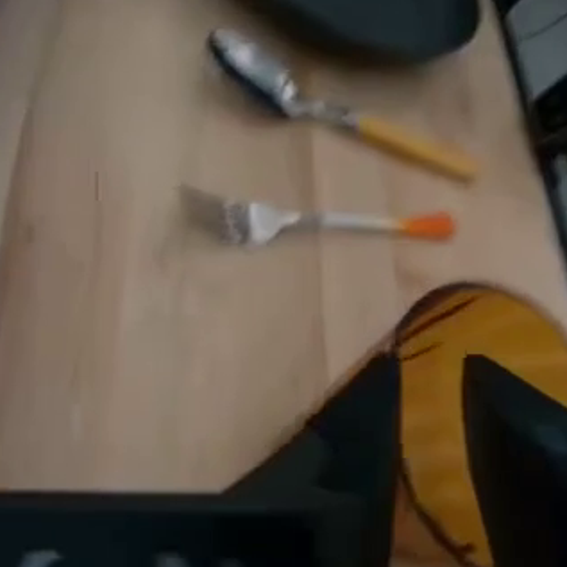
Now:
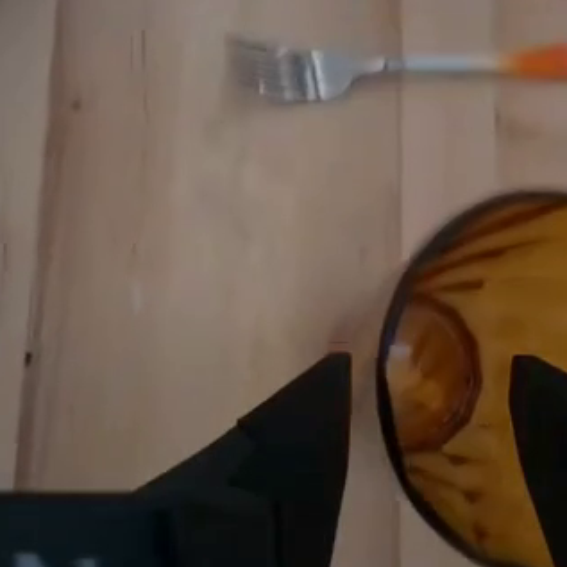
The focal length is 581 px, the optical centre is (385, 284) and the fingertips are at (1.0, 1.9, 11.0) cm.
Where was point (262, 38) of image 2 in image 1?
[210, 191]
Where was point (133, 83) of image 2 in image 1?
[89, 218]
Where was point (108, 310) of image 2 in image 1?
[45, 430]
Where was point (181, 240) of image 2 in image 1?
[127, 360]
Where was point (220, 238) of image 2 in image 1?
[165, 359]
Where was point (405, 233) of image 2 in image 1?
[329, 361]
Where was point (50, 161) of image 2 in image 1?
out of view
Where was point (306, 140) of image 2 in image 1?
[243, 276]
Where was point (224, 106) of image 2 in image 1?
[170, 244]
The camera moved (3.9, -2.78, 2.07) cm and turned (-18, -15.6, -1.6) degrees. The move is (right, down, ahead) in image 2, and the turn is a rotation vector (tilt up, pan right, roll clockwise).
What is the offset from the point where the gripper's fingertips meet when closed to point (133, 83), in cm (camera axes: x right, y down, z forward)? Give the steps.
Match in image 1: (89, 218)
Lens distortion: small
Corrected for the turn = (89, 218) rotated by (18, 15.6, 1.6) degrees = (257, 29)
Shift in x = 257 − 133 = 124 px
Pixels from centre = 257 − 385 = -128 px
Depth = (focal length × move right − pixels from centre × move ahead) / shift = (581 × 3.9 − (-128) × 2.07) / 124 = (2265.9 − (-264.96)) / 124 = 2530.86 / 124 = 20.4 cm
Right of the camera ≈ -9.0 cm
Down from the camera ≈ -7.2 cm
From the fingertips = (right, down, depth) − fingertips = (-9.0, -7.2, 20.4) − (1.0, 1.9, 11.0) = (-10.0, -9.1, 9.4) cm
Between the fingers? no
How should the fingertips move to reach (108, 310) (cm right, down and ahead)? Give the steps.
Match in image 1: (45, 430)
Lens distortion: small
Corrected for the turn = (45, 430) rotated by (18, 15.6, 1.6) degrees = (237, 232)
Shift in x = 237 − 108 = 129 px
Pixels from centre = 237 − 385 = -148 px
Depth = (focal length × move right − pixels from centre × move ahead) / shift = (581 × 3.9 − (-148) × 2.07) / 129 = (2265.9 − (-306.36)) / 129 = 2572.26 / 129 = 19.9 cm
Right of the camera = (x − centre x) × depth / focal length = (108 − 385) × 19.9 / 581 = -9.5 cm
Down from the camera = (y − centre y) × depth / focal length = (310 − 284) × 19.9 / 581 = 0.9 cm
From the fingertips = (right, down, depth) − fingertips = (-9.5, 0.9, 19.9) − (1.0, 1.9, 11.0) = (-10.5, -1.0, 8.9) cm
Between the fingers? no
